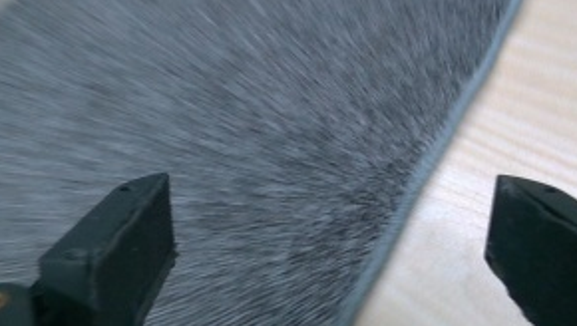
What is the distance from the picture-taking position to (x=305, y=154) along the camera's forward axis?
17.4 cm

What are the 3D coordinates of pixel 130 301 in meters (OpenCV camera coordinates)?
(-0.027, 0.024, 0.074)

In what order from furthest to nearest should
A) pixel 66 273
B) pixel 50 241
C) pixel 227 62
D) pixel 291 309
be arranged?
1. pixel 227 62
2. pixel 50 241
3. pixel 291 309
4. pixel 66 273

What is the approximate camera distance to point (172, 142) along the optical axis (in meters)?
0.183

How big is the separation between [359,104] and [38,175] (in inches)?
5.44

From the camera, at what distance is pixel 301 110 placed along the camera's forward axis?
0.185 m

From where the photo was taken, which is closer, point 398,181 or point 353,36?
point 398,181

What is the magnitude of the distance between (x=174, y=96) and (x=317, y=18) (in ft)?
0.259

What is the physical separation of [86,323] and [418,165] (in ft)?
0.437

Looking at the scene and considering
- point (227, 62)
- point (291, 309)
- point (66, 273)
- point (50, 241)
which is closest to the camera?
point (66, 273)

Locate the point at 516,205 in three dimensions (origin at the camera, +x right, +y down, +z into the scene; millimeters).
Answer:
(45, 8, 85)

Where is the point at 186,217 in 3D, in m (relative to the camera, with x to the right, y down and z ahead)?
(-0.039, 0.021, 0.165)

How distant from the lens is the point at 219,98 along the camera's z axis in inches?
7.58

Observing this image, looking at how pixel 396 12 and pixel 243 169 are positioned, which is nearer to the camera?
pixel 243 169

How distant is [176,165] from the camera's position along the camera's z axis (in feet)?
0.581

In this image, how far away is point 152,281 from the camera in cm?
8.3

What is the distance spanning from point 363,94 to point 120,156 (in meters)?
0.106

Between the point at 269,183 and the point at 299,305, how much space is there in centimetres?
4.8

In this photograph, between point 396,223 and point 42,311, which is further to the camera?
point 396,223

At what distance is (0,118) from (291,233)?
0.147 metres

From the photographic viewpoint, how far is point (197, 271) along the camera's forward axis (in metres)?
0.154

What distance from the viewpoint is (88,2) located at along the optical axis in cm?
23.4

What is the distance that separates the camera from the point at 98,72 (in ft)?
0.682
